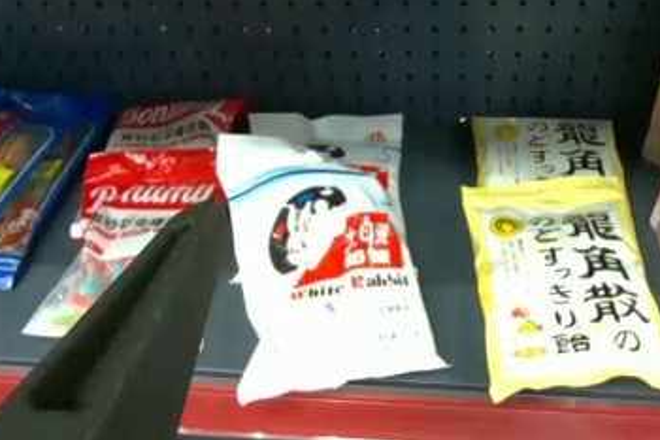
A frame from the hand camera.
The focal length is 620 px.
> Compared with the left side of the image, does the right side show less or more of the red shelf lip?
More
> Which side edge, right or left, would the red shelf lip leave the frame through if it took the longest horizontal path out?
Left
